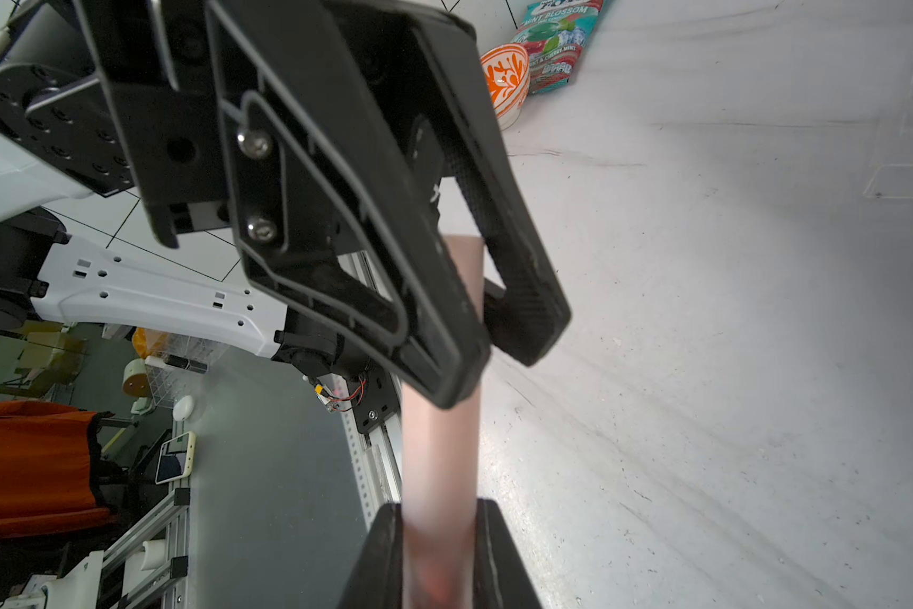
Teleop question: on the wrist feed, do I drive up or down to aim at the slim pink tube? Up.
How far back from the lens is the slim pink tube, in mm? 83 mm.
